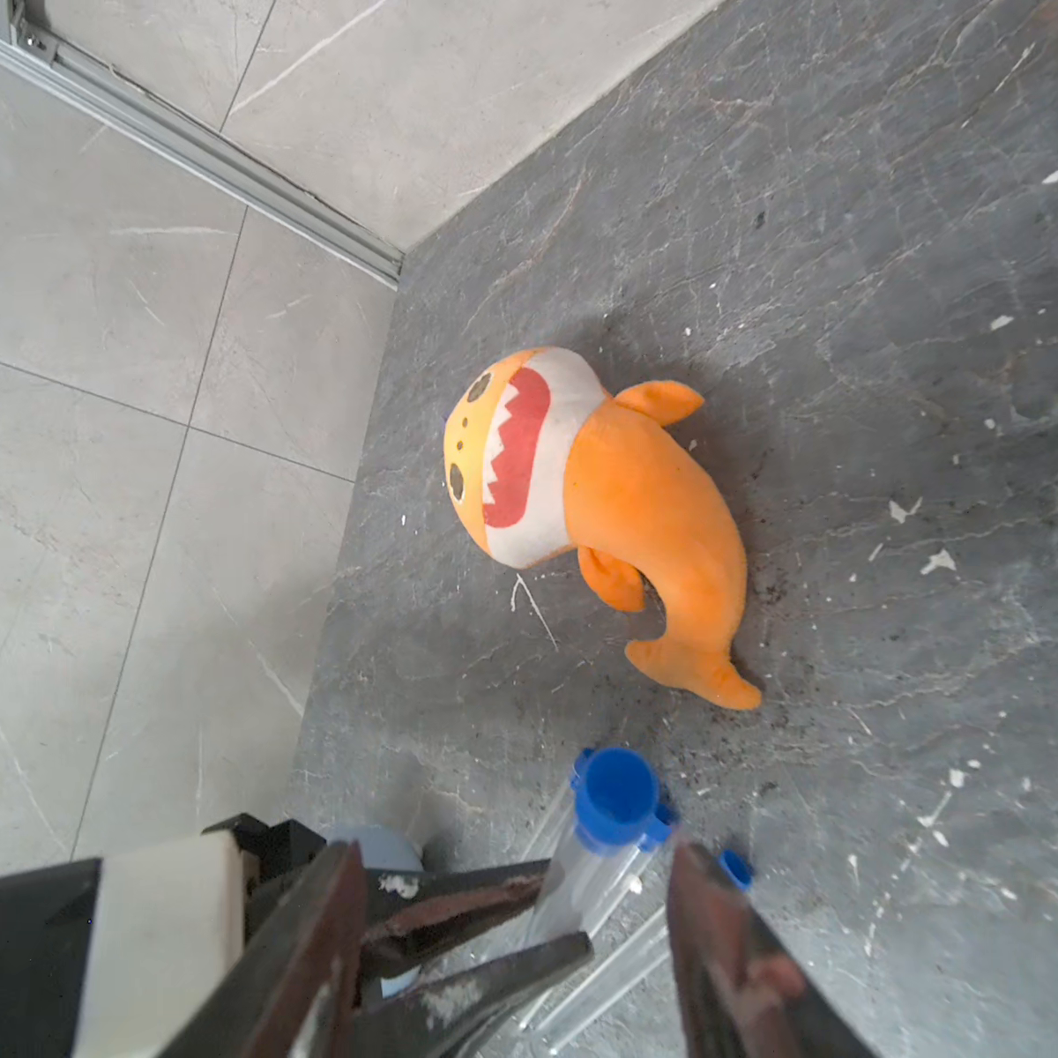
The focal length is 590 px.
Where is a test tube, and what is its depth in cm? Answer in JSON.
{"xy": [643, 953], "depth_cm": 28.4}
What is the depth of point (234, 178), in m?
0.671
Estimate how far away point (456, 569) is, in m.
0.491
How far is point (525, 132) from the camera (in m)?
0.548
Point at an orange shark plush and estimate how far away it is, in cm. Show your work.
Position in the image: (566, 468)
Edges: (473, 382), (745, 590)
Span in the image = √((745 − 473)² + (590 − 382)²) = 342 px
Actual span ≈ 18.2 cm
Depth = focal length × actual span ÷ span in the image = 590 × 18.2 ÷ 342 = 31.4 cm
